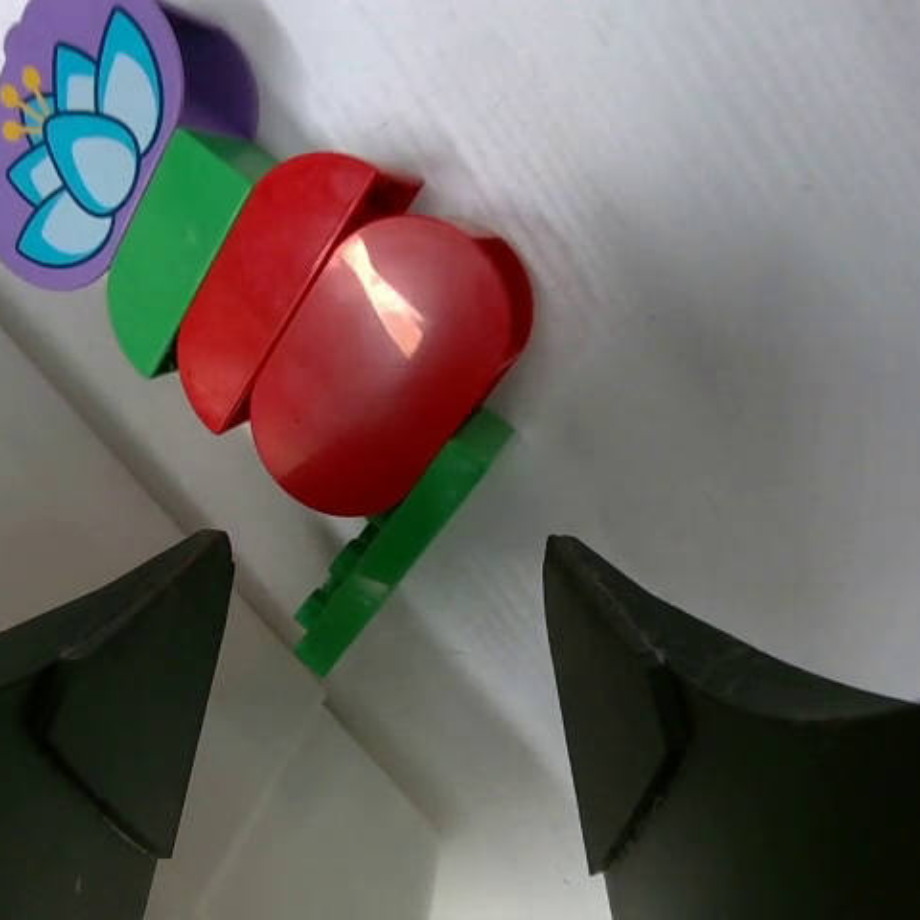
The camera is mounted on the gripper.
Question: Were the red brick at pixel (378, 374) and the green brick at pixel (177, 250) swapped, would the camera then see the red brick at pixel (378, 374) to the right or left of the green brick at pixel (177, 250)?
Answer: left

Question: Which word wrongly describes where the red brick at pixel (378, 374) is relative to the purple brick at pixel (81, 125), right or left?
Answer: left

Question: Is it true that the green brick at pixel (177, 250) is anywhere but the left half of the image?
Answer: no

